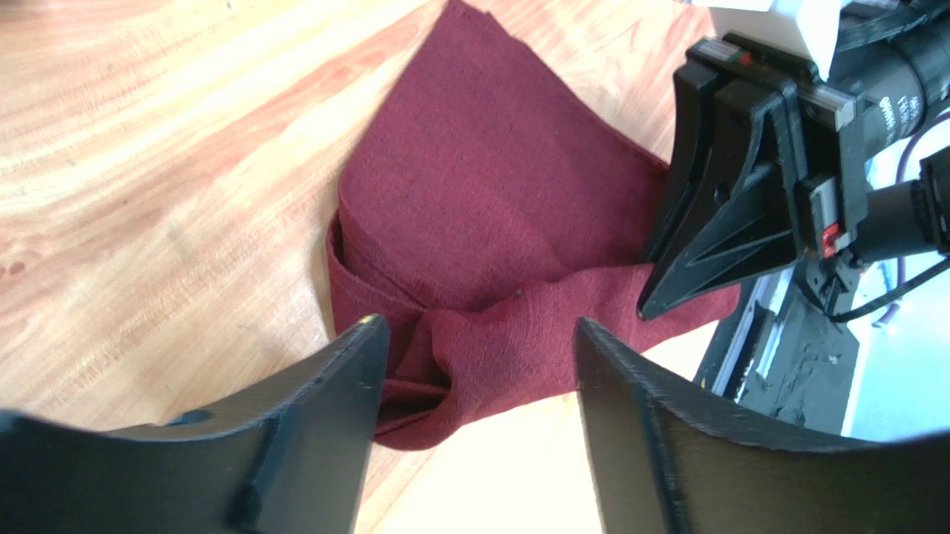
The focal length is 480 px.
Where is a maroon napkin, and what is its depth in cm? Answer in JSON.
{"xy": [499, 191], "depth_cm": 25.3}
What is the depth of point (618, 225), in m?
0.293
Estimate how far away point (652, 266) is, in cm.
24.9
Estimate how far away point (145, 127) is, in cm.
17.4
